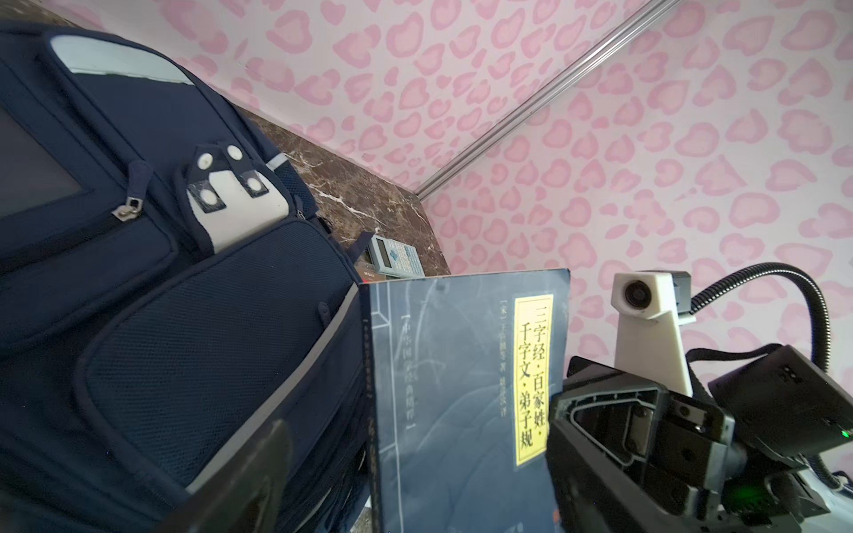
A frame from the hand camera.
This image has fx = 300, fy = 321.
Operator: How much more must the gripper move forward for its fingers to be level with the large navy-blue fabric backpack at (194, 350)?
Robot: 9.3 cm
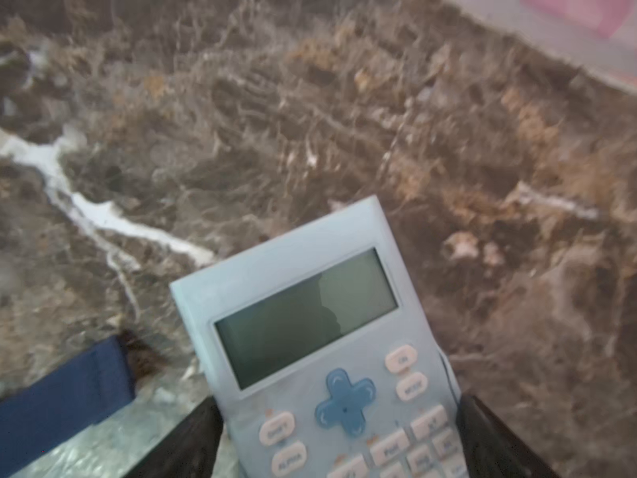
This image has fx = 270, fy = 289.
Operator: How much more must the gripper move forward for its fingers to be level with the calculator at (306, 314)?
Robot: 1.0 cm
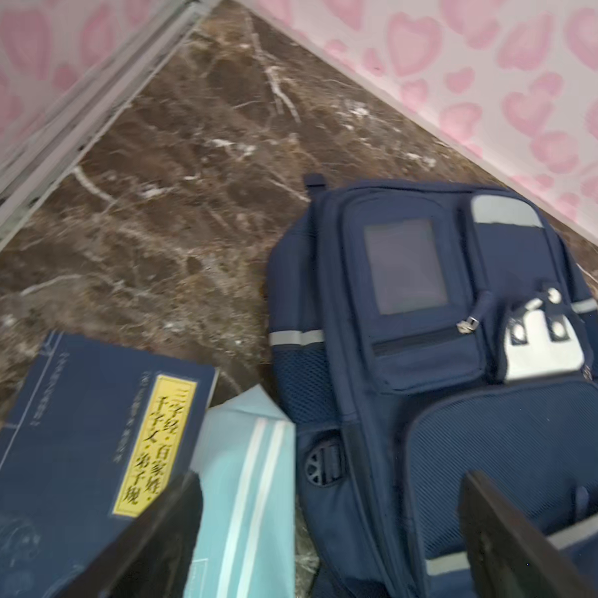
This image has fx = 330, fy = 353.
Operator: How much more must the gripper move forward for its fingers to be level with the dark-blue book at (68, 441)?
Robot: 10.8 cm
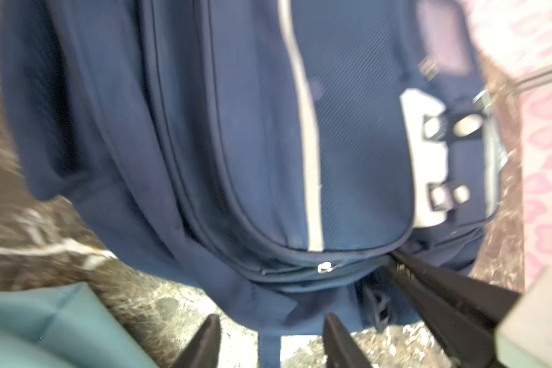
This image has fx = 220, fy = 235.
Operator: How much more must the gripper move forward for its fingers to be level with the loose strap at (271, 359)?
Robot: 6.0 cm
